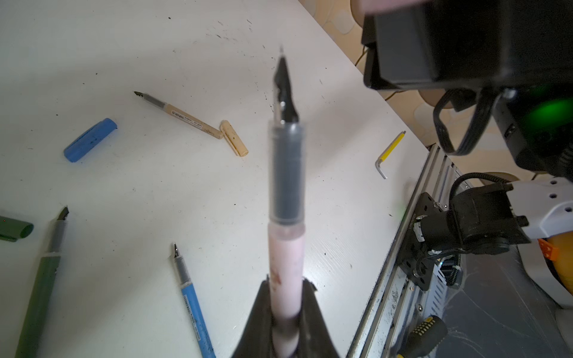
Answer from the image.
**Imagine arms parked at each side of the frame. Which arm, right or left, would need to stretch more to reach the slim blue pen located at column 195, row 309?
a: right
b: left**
a

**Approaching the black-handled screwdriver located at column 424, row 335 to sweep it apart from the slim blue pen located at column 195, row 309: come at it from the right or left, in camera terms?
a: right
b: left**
b

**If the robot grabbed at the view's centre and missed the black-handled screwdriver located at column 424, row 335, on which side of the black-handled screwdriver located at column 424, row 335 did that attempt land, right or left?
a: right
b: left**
b

